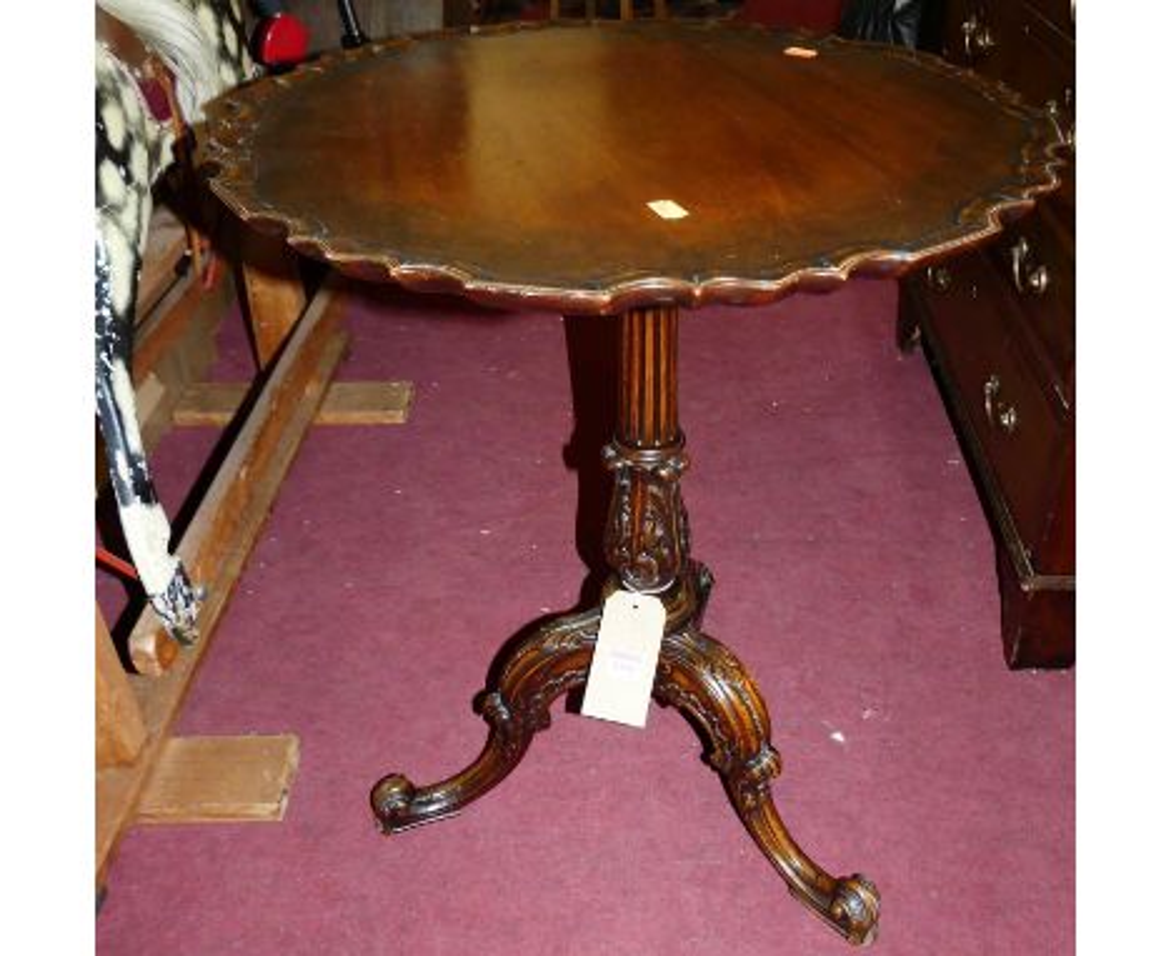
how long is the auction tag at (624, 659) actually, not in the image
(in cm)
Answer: roughly 12 cm
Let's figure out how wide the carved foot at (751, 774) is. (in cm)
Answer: roughly 6 cm
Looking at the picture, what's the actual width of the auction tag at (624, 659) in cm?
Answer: roughly 6 cm
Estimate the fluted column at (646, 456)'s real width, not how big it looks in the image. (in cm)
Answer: roughly 7 cm
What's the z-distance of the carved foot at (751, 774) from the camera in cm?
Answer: roughly 164 cm
